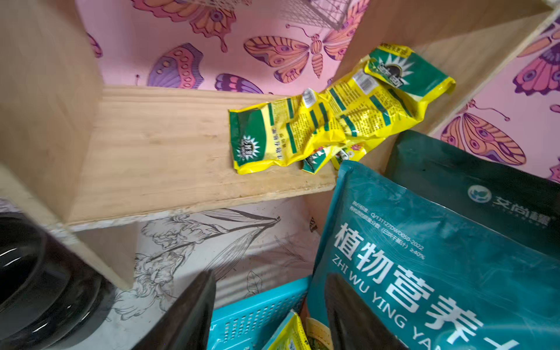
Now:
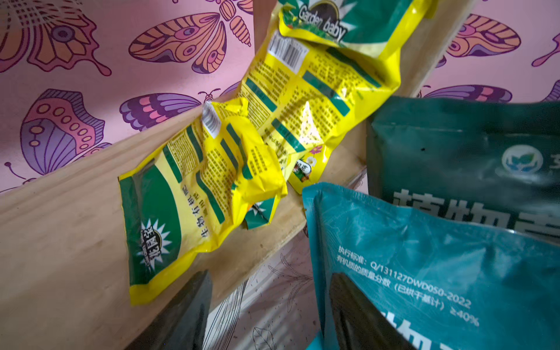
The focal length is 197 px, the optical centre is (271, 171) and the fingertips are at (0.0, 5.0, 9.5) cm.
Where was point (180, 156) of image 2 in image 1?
[277, 111]
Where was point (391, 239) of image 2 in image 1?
[388, 204]
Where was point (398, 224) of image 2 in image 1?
[395, 198]
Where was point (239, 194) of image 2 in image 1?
[314, 139]
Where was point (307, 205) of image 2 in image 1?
[340, 174]
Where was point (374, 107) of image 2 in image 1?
[404, 127]
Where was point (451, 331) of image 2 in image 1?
[407, 260]
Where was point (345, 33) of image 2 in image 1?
[401, 85]
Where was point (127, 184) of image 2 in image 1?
[234, 115]
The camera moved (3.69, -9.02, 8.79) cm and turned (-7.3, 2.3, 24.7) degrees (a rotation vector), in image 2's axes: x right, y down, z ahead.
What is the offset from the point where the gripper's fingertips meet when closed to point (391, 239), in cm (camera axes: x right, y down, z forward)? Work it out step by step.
Same point in image 1: (388, 204)
Lens distortion: small
Without the rotation = (388, 204) rotated by (7.3, -2.3, -24.7) degrees = (376, 130)
Shift in y = 130 - 239 = -109 px
Pixels from centre = 130 - 171 = -41 px
Depth = (focal length × move down - pixels from centre × move ahead) / shift = (197 × (-9.02) - (-41) × 8.79) / (-109) = (-1776.94 - (-360.39)) / (-109) = -1416.55 / (-109) = 13.0 cm
Right of the camera ≈ 8.0 cm
Down from the camera ≈ 4.3 cm
Offset = (right, down, depth) - fingertips = (8.0, 4.3, 13.0) - (0.0, 5.0, 9.5) = (8.0, -0.7, 3.5) cm
Would the fingertips close on that exact spot? no
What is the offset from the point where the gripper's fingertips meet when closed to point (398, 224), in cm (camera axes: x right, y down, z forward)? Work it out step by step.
Same point in image 1: (395, 198)
Lens distortion: small
Without the rotation = (395, 198) rotated by (7.3, -2.3, -24.7) degrees = (380, 122)
Shift in y = 122 - 224 = -102 px
Pixels from centre = 122 - 171 = -49 px
Depth = (focal length × move down - pixels from centre × move ahead) / shift = (197 × (-9.02) - (-49) × 8.79) / (-102) = (-1776.94 - (-430.71)) / (-102) = -1346.23 / (-102) = 13.2 cm
Right of the camera ≈ 8.6 cm
Down from the camera ≈ 3.3 cm
Offset = (right, down, depth) - fingertips = (8.6, 3.3, 13.2) - (0.0, 5.0, 9.5) = (8.6, -1.7, 3.7) cm
Would the fingertips close on that exact spot? no
